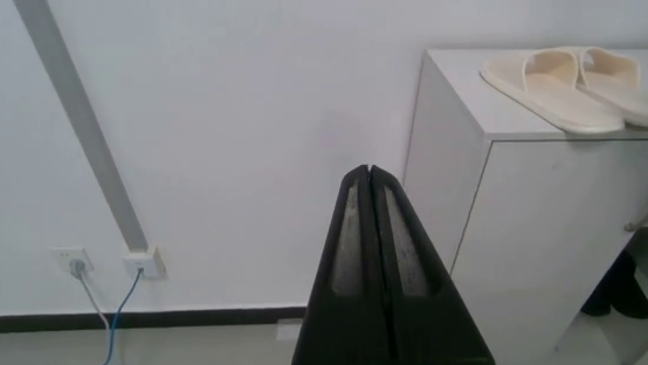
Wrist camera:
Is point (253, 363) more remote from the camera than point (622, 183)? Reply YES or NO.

YES.

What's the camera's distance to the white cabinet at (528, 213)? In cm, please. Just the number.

42.7

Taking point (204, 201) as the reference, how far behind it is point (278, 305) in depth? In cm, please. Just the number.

21.3

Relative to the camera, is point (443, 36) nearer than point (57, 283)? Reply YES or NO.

YES.

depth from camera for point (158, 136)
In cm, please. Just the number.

65.4

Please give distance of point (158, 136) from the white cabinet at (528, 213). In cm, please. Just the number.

56.6

